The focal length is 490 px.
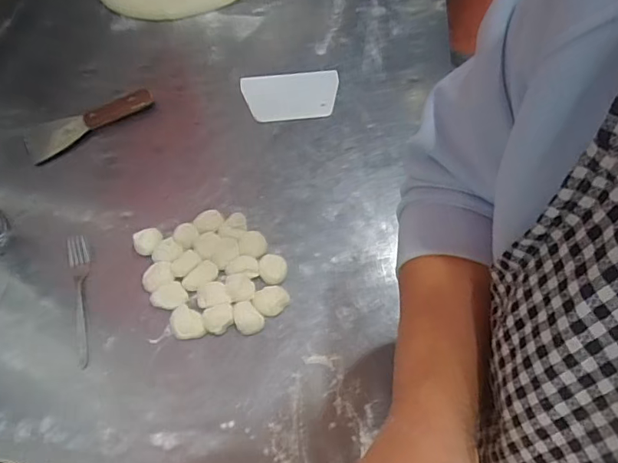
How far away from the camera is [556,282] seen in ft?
0.72

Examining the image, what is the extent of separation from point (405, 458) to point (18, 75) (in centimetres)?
80.6

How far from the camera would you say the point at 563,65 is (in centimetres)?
20.5

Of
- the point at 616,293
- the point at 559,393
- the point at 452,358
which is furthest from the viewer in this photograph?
the point at 452,358

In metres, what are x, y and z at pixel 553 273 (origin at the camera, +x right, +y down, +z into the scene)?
(0.112, 0.019, 0.223)

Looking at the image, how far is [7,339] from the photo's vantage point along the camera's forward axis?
2.125ft

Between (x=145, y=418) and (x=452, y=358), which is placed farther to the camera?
(x=145, y=418)

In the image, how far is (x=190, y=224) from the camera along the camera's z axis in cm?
60.1

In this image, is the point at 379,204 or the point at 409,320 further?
the point at 379,204

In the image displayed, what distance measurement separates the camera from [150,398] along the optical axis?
0.51 m

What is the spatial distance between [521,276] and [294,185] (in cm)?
43.2

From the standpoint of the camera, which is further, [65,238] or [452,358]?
[65,238]

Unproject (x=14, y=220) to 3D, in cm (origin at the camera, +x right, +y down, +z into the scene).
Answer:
(-36.5, -1.4, 60.3)

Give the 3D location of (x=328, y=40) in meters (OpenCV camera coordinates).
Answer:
(0.034, -0.328, 0.833)

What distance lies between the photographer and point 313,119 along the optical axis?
0.72 m

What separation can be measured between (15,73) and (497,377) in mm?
820

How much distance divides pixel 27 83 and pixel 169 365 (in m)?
0.53

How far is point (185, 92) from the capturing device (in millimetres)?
768

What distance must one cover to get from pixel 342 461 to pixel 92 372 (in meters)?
0.28

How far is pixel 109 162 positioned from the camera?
2.208 feet

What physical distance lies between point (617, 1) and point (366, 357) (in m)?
0.41

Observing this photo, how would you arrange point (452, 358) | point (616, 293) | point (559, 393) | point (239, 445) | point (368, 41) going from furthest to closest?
point (368, 41) → point (239, 445) → point (452, 358) → point (559, 393) → point (616, 293)

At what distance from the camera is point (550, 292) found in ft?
0.73
